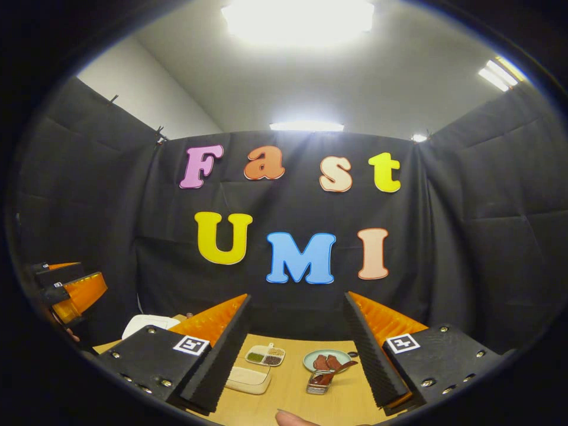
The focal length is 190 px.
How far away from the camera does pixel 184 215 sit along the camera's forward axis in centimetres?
96.4

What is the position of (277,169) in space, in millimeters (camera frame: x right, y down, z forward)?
(-40, -274, 1031)

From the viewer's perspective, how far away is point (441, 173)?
74.4 centimetres

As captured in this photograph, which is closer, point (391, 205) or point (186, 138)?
point (391, 205)

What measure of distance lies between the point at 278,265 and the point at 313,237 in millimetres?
234

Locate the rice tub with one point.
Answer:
(248,379)

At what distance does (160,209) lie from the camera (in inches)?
38.09

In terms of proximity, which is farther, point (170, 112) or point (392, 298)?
point (170, 112)

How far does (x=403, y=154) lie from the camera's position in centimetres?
101.3

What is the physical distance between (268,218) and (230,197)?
24.2cm

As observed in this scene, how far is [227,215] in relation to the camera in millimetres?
969

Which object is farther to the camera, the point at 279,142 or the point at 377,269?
the point at 279,142

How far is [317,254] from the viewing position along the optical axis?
0.905 metres

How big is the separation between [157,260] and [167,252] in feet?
0.323

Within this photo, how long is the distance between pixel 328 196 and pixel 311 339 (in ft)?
2.906

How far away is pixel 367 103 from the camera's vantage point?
2123mm

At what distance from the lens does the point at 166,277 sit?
89.4 cm

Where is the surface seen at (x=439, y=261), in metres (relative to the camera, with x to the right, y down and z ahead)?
(0.729, 0.257, 0.647)
